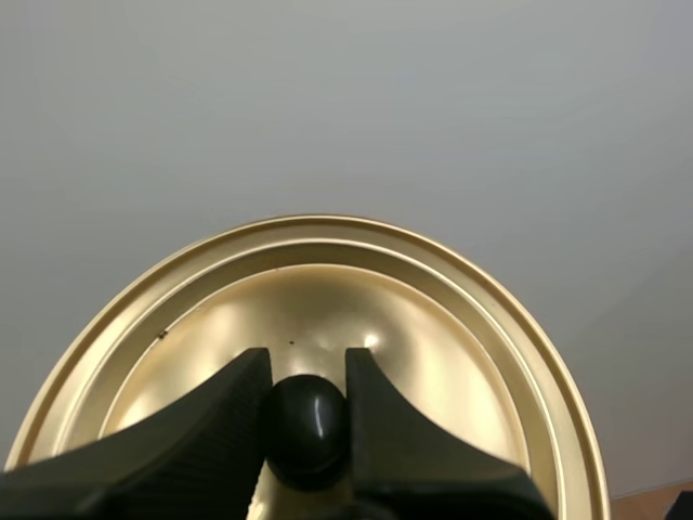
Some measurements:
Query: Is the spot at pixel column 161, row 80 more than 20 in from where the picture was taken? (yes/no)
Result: No.
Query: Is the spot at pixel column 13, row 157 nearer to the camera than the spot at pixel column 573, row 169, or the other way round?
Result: spot at pixel column 13, row 157
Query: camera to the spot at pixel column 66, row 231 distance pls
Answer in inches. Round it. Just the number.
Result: 14
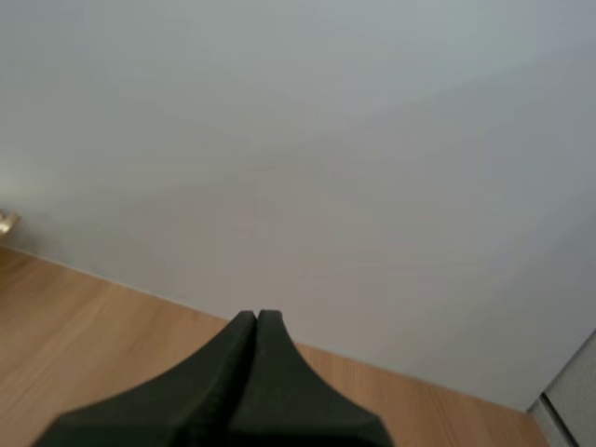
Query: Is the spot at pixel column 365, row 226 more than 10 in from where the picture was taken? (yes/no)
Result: Yes.
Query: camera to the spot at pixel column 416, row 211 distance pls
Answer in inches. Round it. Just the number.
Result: 18
